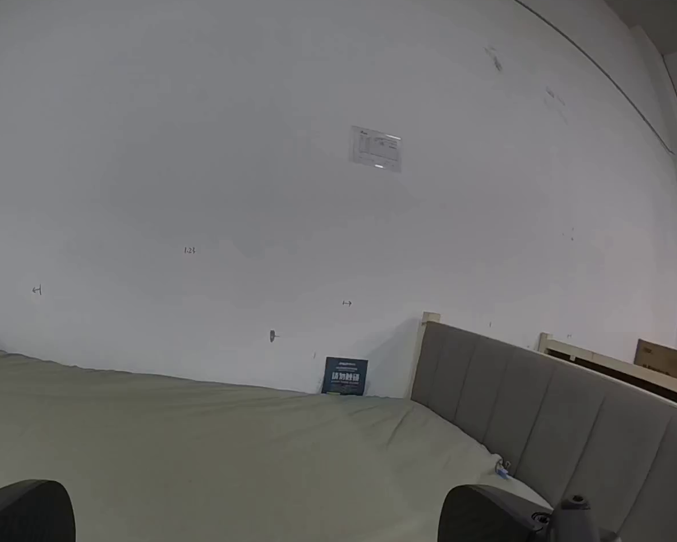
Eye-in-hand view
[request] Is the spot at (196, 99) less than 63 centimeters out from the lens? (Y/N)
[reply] N
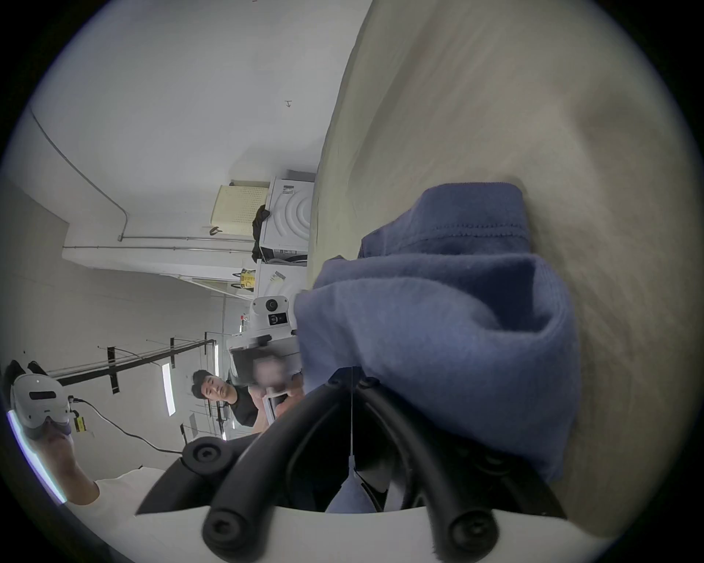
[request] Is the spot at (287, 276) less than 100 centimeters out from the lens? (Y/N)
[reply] N
